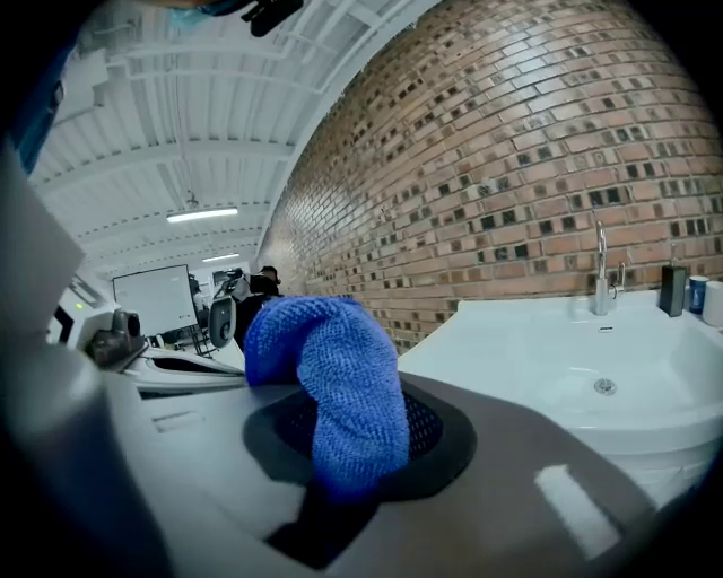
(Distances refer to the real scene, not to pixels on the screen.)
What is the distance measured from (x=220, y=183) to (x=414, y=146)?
289.4 cm

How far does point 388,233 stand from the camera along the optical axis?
899 mm

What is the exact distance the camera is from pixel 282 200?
2.272 metres

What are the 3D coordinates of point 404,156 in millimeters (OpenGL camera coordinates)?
(202, 642, -702)

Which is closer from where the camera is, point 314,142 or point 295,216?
point 314,142

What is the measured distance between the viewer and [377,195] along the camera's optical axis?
35.29 inches

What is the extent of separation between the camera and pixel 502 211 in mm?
473

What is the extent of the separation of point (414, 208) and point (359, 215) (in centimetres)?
40.6

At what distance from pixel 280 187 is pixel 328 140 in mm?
1485

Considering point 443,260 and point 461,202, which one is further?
point 443,260

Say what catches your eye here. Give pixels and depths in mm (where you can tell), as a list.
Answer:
- cloth (346, 388): 56 mm
- basin (565, 371)

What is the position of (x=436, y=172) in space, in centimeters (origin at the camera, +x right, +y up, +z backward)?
(31.1, 49.2, -61.4)

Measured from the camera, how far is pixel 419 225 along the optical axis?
0.745 meters

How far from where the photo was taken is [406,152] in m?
0.691

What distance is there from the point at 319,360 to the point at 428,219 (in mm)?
784

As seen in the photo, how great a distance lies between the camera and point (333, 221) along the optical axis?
50.86 inches

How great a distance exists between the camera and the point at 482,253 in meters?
0.559

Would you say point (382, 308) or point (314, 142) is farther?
point (314, 142)
